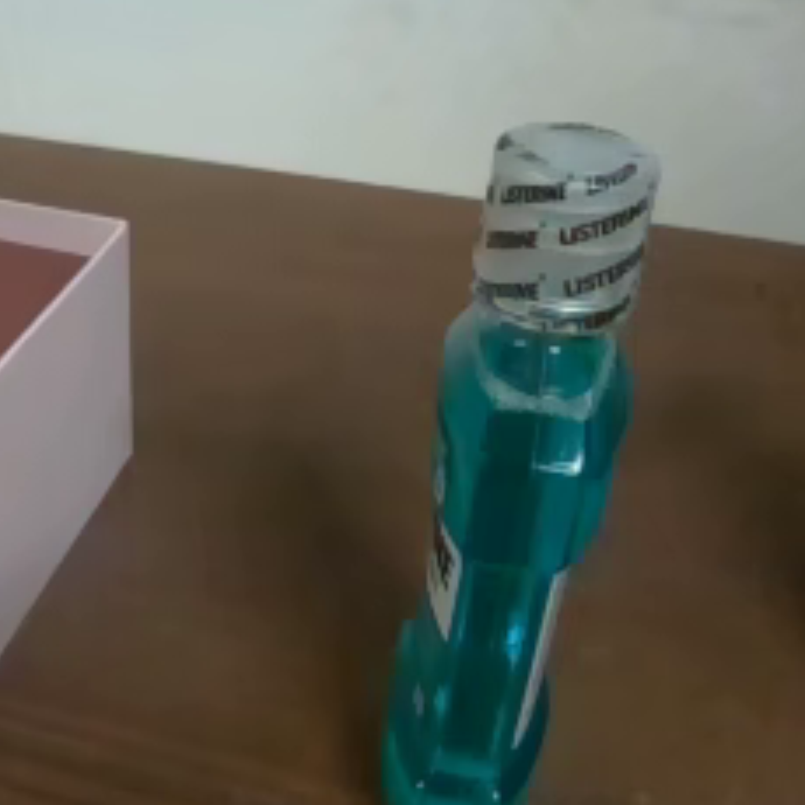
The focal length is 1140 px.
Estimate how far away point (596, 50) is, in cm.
57.9
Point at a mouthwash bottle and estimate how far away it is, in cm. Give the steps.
Pixel: (533, 400)
Edge pixels: (437, 483), (603, 509)
Size in pixels = √((603 − 437)² + (509 − 483)²) = 168 px
Physical size ≈ 3.2 cm
Distance = focal length × physical size ÷ size in pixels = 1140 × 3.2 ÷ 168 = 21.7 cm
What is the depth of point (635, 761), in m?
0.307
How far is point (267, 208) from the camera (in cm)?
60.2
